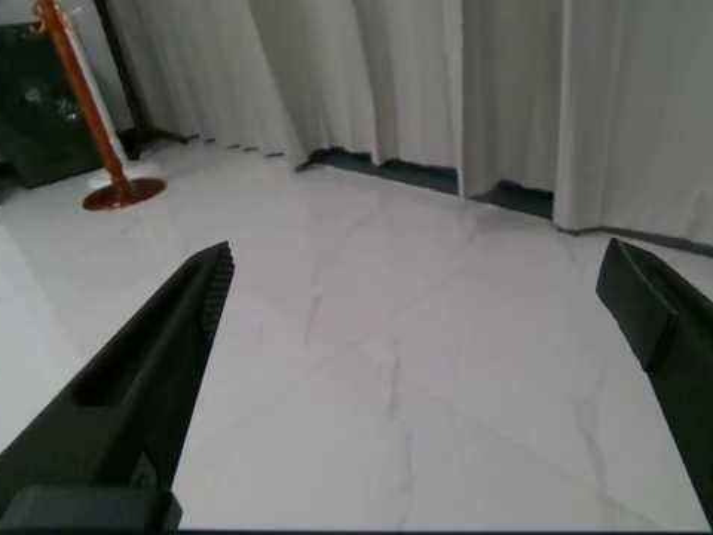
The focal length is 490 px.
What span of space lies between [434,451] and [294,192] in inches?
59.99

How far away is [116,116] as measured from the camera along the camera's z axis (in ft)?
10.421

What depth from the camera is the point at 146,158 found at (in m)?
3.092

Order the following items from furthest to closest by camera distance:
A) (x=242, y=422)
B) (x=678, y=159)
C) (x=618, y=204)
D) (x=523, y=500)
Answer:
(x=618, y=204)
(x=678, y=159)
(x=242, y=422)
(x=523, y=500)

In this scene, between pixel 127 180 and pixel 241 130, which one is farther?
pixel 241 130

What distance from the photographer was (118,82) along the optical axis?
3.120 metres

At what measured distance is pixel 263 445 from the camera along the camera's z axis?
99.9 centimetres

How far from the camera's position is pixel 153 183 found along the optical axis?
2.604 m

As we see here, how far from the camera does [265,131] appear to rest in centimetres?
271.2

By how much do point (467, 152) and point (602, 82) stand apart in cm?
45.5

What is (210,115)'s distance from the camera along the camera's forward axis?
304.3 centimetres

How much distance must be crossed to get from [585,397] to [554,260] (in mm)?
554

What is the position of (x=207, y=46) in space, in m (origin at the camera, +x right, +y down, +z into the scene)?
(-0.816, -1.217, 2.704)

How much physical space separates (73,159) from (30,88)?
40.9cm

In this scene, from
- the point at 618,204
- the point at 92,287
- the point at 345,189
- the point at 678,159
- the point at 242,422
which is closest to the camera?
the point at 242,422

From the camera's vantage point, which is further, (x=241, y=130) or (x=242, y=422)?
(x=241, y=130)

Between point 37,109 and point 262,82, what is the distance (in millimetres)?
1362

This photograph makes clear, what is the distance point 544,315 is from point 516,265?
0.856ft

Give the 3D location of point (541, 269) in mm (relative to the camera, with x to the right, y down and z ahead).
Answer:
(555, 8, 1417)

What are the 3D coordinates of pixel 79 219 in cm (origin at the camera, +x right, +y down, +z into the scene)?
(-128.6, -22.5, 231.1)

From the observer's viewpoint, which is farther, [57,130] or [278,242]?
[57,130]

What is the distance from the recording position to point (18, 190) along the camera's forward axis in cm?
285.8

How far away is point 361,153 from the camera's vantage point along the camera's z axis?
2379mm
